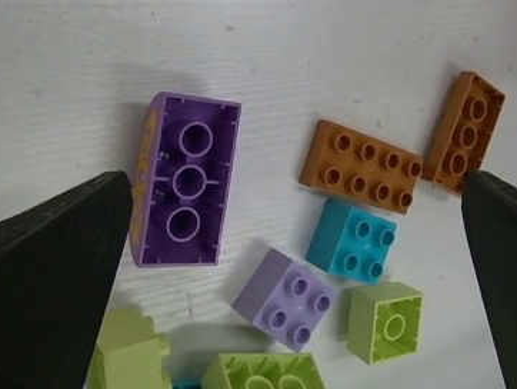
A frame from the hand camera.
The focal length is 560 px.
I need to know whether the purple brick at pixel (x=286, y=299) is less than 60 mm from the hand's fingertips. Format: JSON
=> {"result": false}
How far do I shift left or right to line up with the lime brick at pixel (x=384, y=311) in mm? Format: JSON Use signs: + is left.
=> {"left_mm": -41}
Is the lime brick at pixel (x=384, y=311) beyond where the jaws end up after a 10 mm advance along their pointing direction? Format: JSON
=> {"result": true}
